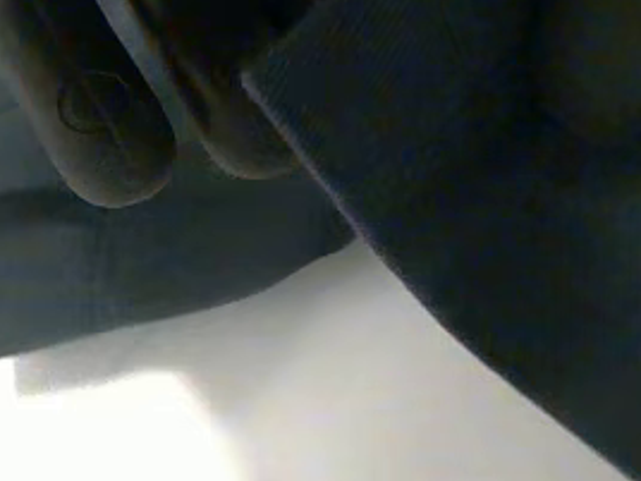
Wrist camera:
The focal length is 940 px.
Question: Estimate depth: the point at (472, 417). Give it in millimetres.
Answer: 163 millimetres

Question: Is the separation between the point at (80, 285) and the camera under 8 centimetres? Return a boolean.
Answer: false

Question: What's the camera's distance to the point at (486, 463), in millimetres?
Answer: 158 millimetres

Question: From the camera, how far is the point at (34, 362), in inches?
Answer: 8.6 inches

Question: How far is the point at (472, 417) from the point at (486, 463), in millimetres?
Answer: 8 millimetres

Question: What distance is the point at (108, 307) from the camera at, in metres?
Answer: 0.204 metres

